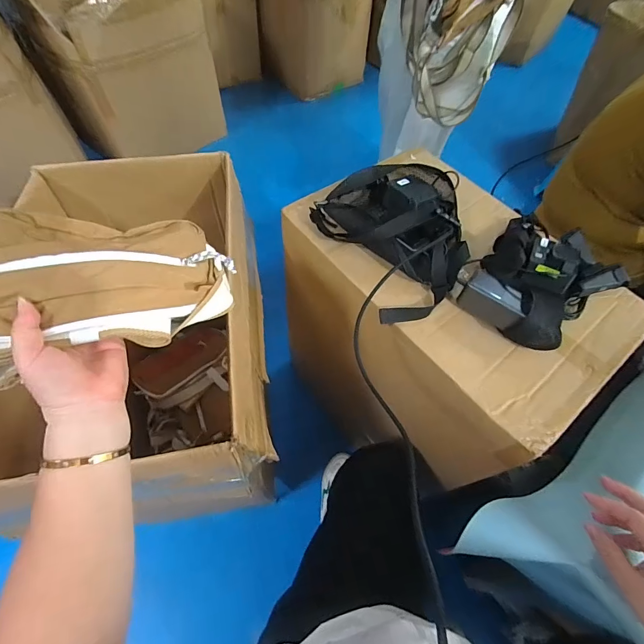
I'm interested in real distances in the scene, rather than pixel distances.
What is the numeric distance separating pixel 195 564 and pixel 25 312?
37.67 inches

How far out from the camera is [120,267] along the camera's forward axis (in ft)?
1.180

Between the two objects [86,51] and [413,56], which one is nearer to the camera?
[413,56]

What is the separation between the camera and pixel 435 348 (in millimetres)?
570

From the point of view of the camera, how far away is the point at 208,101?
5.820ft

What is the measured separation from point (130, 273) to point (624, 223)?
88.9 cm

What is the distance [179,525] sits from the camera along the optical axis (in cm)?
97.7

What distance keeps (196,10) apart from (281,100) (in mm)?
1018

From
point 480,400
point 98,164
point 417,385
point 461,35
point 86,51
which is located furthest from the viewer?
point 86,51

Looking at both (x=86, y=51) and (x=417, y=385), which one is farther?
(x=86, y=51)

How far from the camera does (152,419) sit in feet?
3.444

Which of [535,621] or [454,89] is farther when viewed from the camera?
[454,89]

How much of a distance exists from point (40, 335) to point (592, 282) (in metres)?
0.781

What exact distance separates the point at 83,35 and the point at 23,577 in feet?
5.573

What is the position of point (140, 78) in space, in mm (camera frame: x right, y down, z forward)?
(-750, -1006, 1475)

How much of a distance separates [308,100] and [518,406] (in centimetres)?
249.8

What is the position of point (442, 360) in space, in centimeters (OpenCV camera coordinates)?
(18.8, 6.1, 56.0)

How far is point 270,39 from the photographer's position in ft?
7.293

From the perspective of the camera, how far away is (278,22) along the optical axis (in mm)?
2058

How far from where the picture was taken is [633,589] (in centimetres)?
33.3

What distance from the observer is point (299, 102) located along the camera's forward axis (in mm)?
2399

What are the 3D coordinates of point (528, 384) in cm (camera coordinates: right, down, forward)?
(31.6, 9.6, 54.7)

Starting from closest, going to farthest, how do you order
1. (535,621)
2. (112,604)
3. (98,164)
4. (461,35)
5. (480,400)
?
(112,604) → (480,400) → (98,164) → (535,621) → (461,35)
